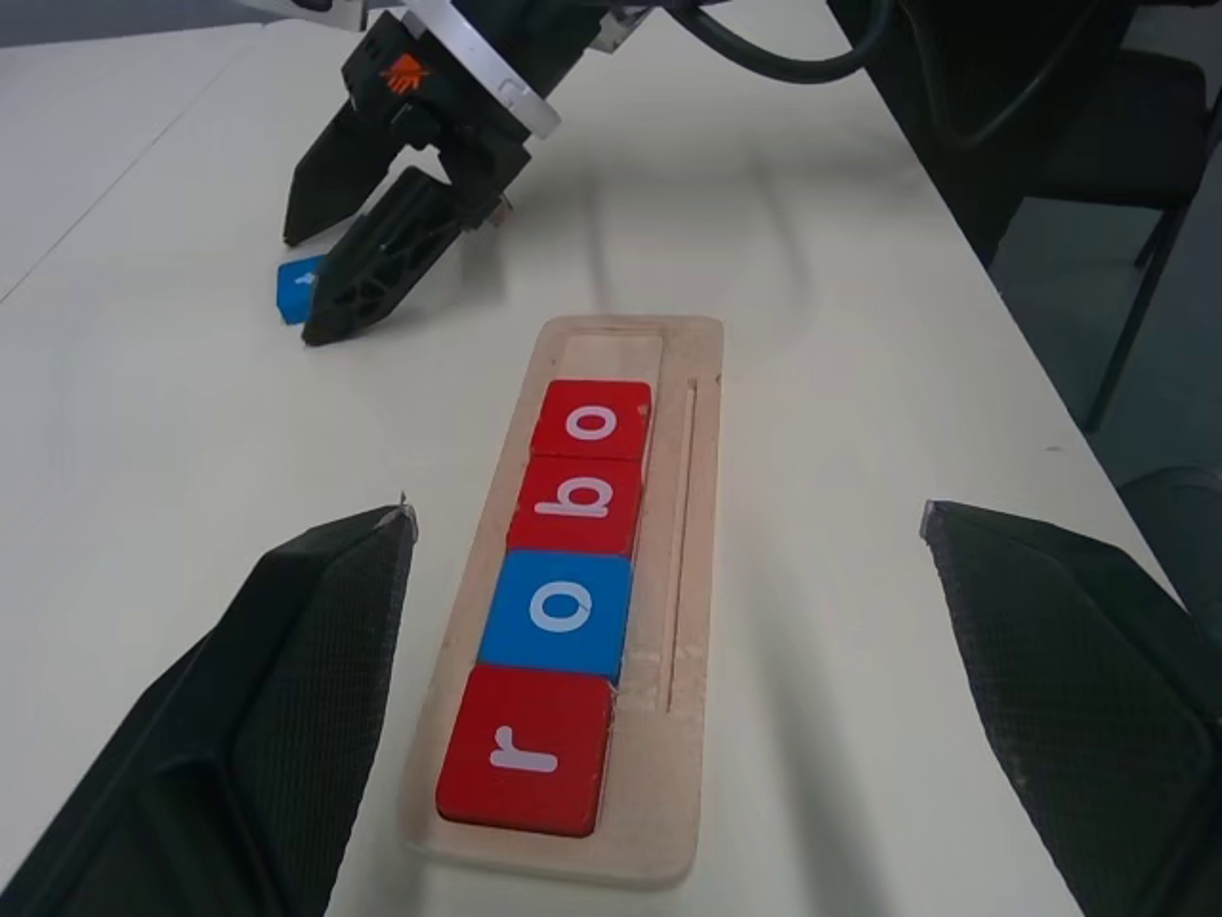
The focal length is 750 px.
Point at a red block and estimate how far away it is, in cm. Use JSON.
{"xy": [527, 740], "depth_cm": 15.0}
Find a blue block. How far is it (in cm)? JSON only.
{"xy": [558, 616], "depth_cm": 16.7}
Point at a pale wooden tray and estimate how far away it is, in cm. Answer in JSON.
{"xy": [642, 841], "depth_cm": 14.5}
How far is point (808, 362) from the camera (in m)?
0.25
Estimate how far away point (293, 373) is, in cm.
25.9
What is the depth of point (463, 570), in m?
0.20
